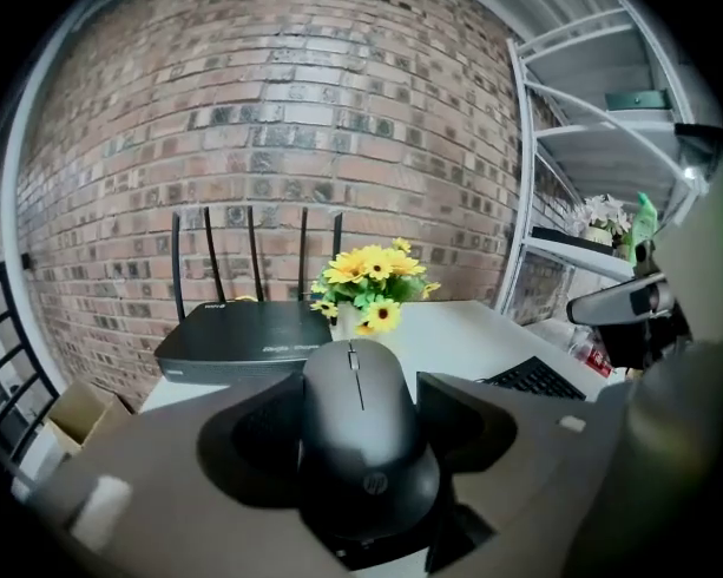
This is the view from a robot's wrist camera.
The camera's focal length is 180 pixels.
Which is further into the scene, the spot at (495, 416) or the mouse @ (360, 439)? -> mouse @ (360, 439)
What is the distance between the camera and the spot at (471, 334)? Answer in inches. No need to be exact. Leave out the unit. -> 15
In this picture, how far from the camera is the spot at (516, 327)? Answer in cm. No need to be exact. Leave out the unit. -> 42
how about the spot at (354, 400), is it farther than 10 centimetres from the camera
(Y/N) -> N
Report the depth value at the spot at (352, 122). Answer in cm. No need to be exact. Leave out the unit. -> 32
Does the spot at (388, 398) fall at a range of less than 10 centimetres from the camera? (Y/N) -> Y
